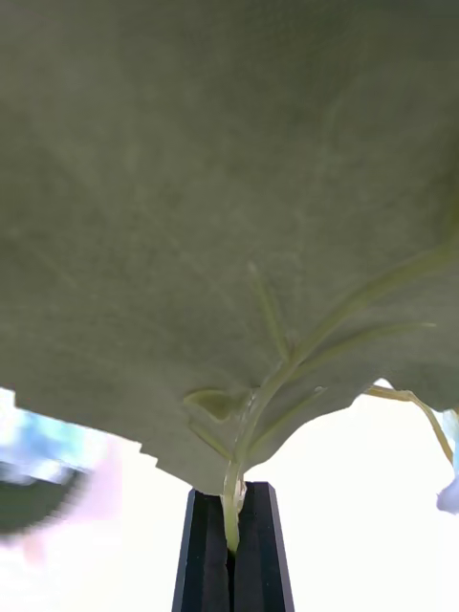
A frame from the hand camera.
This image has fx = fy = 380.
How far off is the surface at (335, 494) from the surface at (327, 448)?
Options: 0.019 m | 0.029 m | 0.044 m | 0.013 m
0.029 m

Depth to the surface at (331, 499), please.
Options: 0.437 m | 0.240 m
0.240 m

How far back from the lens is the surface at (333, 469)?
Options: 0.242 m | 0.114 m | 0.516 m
0.242 m

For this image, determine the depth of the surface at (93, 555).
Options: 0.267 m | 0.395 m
0.267 m

